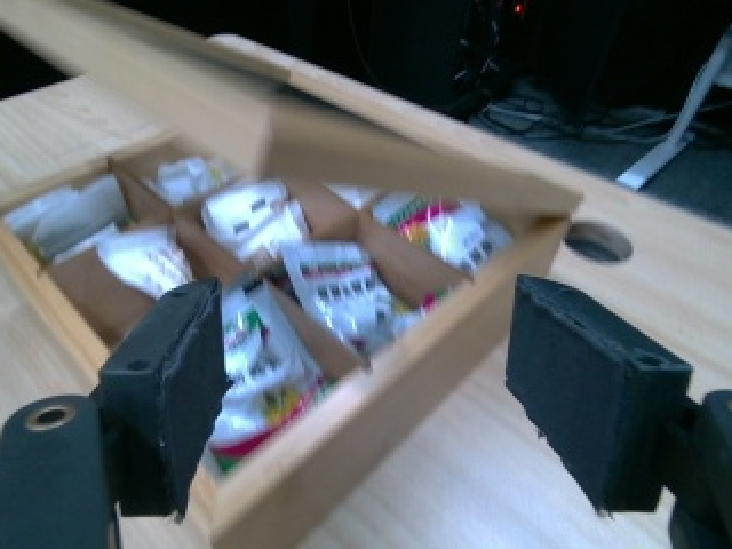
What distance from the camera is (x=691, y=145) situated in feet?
6.088

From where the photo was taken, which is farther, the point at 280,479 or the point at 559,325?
the point at 280,479

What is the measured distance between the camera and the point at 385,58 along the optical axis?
161.4cm

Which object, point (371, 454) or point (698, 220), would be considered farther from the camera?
point (698, 220)

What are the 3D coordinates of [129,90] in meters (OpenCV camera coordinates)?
(-0.071, -0.056, 0.144)

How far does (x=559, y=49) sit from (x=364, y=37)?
696 millimetres

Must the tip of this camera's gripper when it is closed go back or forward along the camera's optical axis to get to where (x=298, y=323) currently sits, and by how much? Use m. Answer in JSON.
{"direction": "forward", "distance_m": 0.097}

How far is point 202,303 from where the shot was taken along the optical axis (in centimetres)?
8.4

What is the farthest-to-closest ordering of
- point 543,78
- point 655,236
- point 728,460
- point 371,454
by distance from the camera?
1. point 543,78
2. point 655,236
3. point 371,454
4. point 728,460

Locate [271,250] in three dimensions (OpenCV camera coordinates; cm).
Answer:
(-5.1, -1.3, 26.4)

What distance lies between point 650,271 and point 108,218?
0.354 m

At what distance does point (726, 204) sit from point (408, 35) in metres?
1.099

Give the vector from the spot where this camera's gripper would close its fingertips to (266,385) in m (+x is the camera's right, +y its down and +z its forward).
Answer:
(-0.039, 0.037, 0.081)

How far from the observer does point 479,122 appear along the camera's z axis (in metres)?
1.902

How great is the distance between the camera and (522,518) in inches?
9.01

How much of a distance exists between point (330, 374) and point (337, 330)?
1.8 centimetres

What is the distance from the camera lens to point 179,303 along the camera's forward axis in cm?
8.3

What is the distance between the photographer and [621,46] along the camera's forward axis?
1843 mm

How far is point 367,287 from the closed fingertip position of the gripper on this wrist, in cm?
14.1

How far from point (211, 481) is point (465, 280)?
13.5 centimetres

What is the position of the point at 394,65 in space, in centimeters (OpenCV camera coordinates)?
(8.9, -68.0, 162.6)

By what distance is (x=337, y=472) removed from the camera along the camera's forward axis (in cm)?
19.7

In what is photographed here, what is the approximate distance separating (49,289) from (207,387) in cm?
16.9

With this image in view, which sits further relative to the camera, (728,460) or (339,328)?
(339,328)

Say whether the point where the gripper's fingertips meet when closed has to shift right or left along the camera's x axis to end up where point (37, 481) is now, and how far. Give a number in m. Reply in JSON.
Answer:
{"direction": "left", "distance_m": 0.034}

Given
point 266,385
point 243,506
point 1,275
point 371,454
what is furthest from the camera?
point 1,275

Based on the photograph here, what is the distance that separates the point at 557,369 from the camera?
85 millimetres
